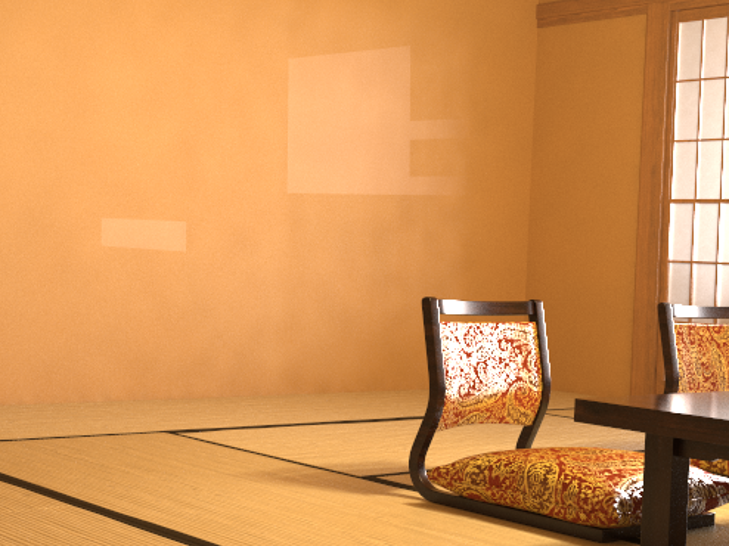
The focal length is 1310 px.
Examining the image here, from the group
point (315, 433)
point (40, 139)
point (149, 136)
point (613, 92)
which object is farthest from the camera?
point (613, 92)

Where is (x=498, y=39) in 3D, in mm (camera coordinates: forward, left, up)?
(6991, -697, 1234)

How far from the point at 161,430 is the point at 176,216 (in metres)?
1.26

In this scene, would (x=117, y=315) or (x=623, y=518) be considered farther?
(x=117, y=315)

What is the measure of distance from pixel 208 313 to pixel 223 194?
53 centimetres

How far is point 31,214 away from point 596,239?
3101mm

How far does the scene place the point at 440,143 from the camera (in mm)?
6711

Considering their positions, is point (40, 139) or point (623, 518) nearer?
point (623, 518)

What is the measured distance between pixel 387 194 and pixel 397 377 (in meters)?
0.91

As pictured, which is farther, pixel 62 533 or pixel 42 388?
pixel 42 388

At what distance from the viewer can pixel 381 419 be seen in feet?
17.4

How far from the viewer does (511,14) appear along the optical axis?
23.1 feet

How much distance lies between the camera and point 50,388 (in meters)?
5.17

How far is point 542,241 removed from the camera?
7.16 m

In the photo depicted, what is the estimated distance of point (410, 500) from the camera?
3553 millimetres

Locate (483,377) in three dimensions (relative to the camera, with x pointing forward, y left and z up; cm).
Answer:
(371, -33, -29)

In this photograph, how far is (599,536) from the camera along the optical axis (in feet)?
10.4

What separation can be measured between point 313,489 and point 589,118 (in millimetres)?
3840

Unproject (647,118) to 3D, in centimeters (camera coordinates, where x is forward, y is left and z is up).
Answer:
(670, -139, 77)

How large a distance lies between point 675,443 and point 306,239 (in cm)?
338

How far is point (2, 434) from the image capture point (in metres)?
4.27

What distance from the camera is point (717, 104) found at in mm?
10144

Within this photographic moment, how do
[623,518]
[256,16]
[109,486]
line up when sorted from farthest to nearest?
[256,16]
[109,486]
[623,518]
